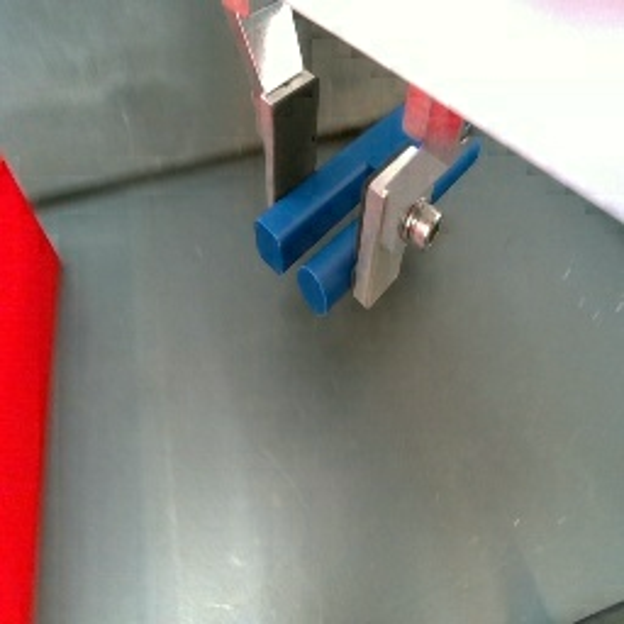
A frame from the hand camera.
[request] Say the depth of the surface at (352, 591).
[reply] Somewhere near 12.4 centimetres.
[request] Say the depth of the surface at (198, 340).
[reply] Somewhere near 17.0 centimetres.
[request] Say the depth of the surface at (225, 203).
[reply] Somewhere near 21.3 centimetres.
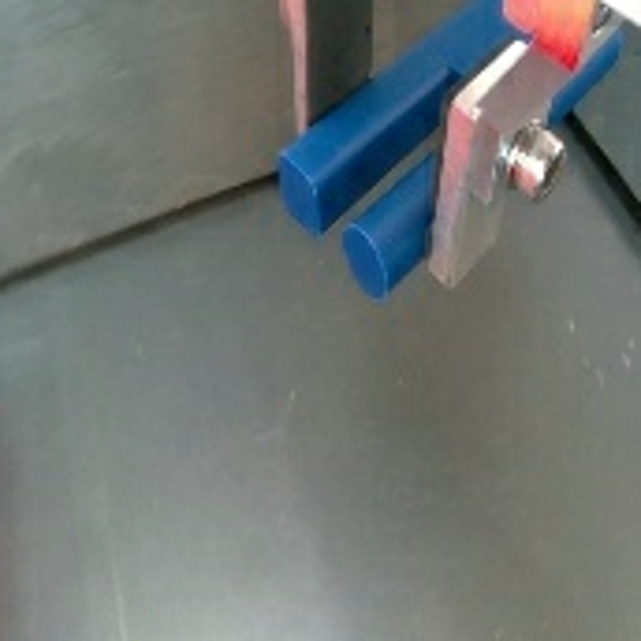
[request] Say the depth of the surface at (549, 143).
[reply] Somewhere near 11.1 centimetres.
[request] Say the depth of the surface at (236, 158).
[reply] Somewhere near 27.9 centimetres.
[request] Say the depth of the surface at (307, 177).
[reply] Somewhere near 14.0 centimetres.
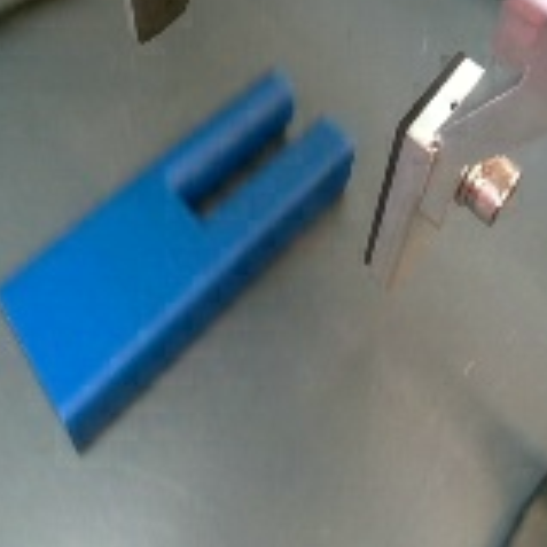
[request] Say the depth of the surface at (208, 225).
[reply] Somewhere near 14.4 centimetres.
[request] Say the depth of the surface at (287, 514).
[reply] Somewhere near 12.9 centimetres.
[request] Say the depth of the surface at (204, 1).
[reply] Somewhere near 21.1 centimetres.
